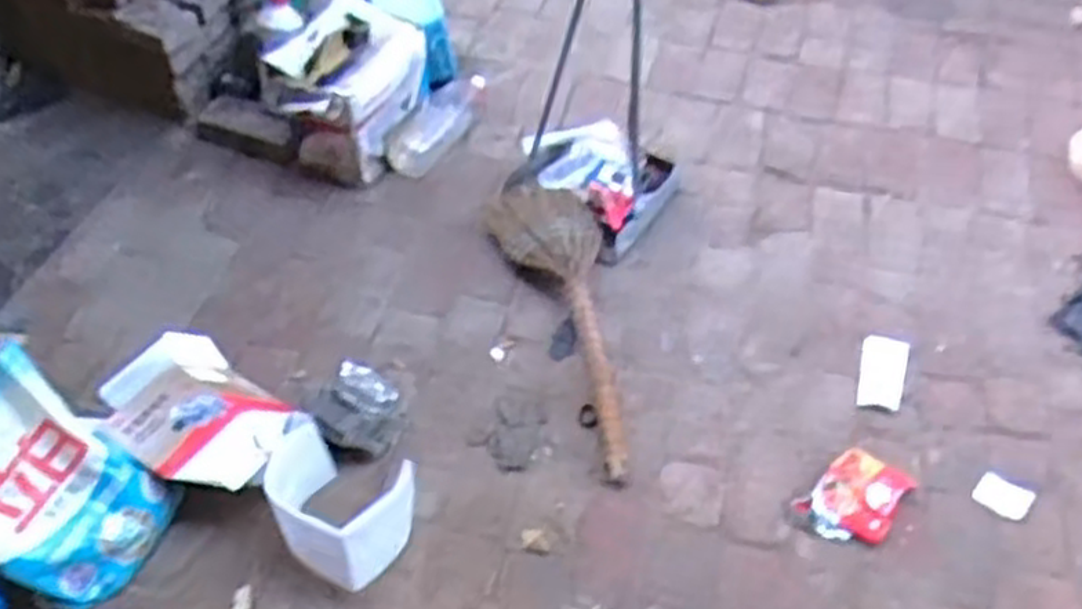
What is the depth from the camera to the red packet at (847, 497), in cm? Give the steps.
Opposite edges: (873, 455), (824, 539)
Actual size across the line of sight ~ 16.9 cm
Size in the image = sqrt((873 - 824)**2 + (539 - 455)**2) = 97 px
Focal length ~ 980 px
Distance from the camera = focal length * actual size / size in the image = 980 * 16.9 / 97 = 170.7 cm
